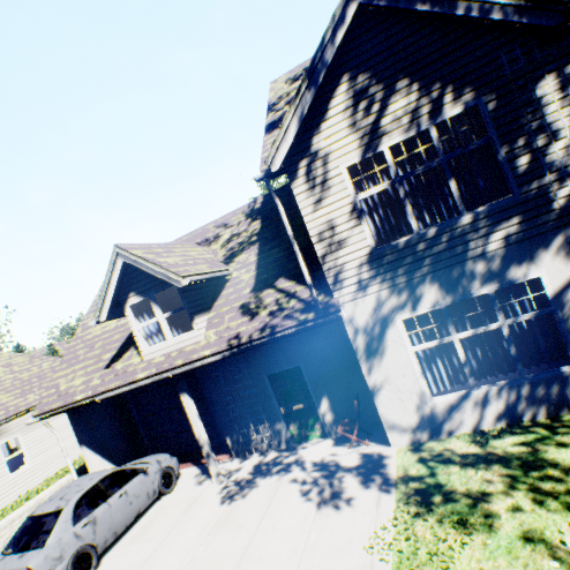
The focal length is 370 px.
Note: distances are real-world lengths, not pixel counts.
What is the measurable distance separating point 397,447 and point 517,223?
17.7ft

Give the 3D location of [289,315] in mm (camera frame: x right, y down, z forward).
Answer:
(84, 746, 8826)

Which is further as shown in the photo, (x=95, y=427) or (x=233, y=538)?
(x=95, y=427)

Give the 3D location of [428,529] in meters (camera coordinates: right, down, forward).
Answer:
(2.24, 3.83, 5.69)

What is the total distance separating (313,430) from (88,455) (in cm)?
772

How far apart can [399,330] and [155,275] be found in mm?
6147

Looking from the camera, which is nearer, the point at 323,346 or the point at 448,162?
the point at 448,162

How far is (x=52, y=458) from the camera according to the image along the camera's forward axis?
17.6 m

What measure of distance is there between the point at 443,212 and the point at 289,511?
6.97m

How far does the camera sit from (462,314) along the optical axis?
7907mm

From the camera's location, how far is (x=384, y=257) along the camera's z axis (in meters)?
8.02

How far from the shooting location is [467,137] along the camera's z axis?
767 centimetres

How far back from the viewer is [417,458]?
7658mm

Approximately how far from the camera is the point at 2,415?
1632 cm

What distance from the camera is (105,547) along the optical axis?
830 centimetres

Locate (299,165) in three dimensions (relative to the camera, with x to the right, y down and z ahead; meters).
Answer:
(0.31, -2.66, 8.36)

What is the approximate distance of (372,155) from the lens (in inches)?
311

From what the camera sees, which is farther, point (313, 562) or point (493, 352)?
point (493, 352)

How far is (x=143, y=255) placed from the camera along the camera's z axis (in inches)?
378

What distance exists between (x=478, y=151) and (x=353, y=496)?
7.29m

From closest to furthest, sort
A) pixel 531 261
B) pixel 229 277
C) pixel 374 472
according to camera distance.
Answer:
pixel 531 261 → pixel 374 472 → pixel 229 277

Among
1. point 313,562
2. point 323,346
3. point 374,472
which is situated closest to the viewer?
point 313,562

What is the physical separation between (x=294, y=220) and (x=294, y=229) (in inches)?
17.6
